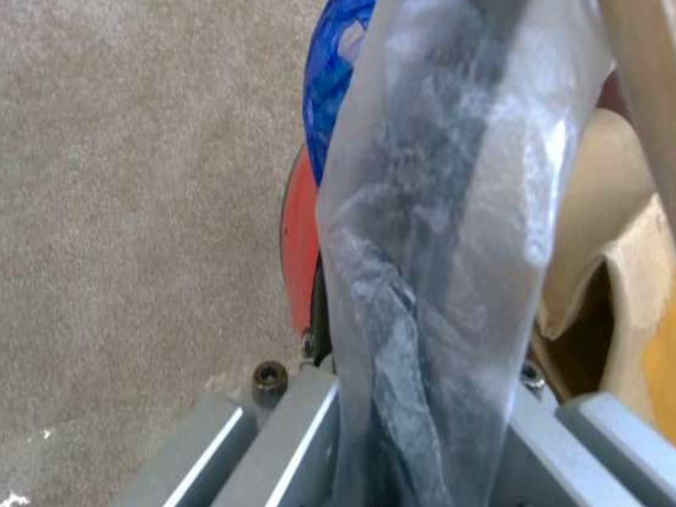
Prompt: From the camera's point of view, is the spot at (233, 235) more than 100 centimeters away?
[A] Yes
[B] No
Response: B

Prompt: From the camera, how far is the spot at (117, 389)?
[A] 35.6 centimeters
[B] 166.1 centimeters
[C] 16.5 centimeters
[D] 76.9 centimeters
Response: A

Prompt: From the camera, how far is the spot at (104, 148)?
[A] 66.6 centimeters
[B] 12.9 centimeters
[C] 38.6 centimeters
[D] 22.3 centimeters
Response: C

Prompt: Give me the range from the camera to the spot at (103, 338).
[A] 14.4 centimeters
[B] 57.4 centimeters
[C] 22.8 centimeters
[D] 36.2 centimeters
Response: D

